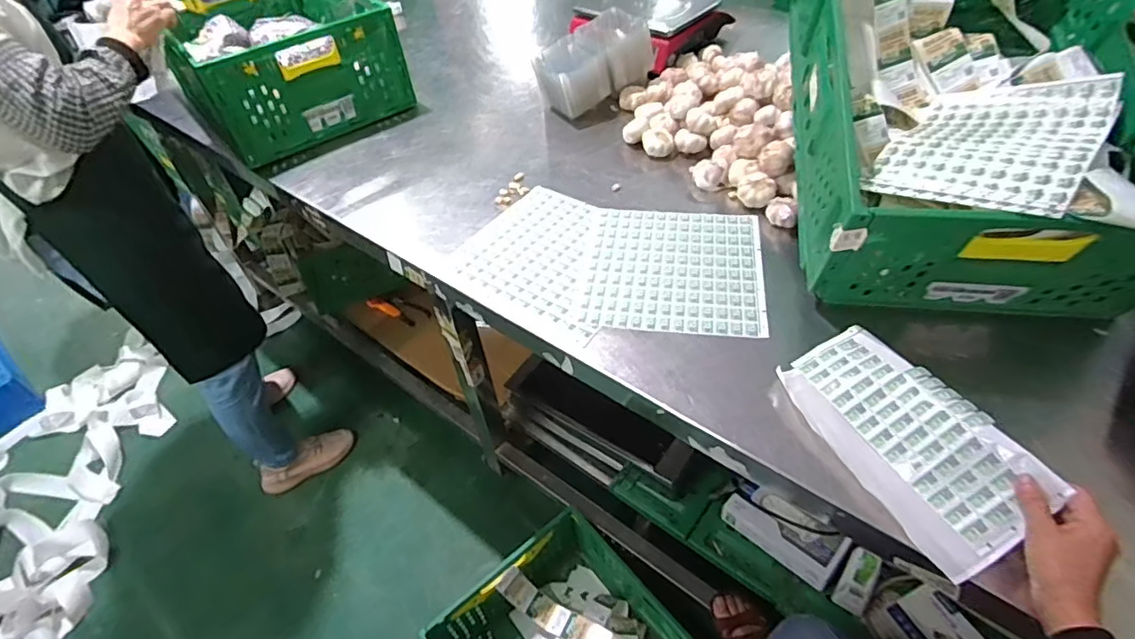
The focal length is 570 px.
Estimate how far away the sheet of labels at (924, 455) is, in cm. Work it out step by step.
Edges: (820, 344), (1019, 542)
True size ≈ 31.3 cm
Apparent size = √((1019 - 820)² + (542 - 344)²) = 281 px
Distance = focal length × true size / apparent size = 570 × 31.3 / 281 = 63.5 cm
